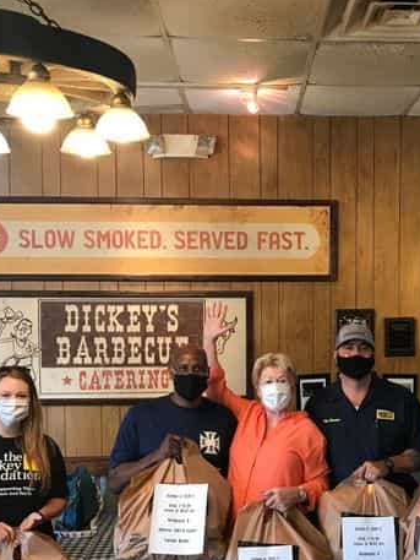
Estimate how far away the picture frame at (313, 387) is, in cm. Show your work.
Edges: (304, 374), (304, 410)
Physical span ≈ 21.6 cm
Apparent span = 410 − 374 = 36 px
Focal length ≈ 660 px
Depth = focal length × physical span ÷ apparent span = 660 × 21.6 ÷ 36 = 396.0 cm
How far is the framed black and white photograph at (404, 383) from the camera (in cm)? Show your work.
Edges: (384, 374), (417, 391)
Physical span ≈ 22.4 cm
Apparent span = √((417 − 384)² + (391 − 374)²) = 37 px
Depth = focal length × physical span ÷ apparent span = 660 × 22.4 ÷ 37 = 399.6 cm
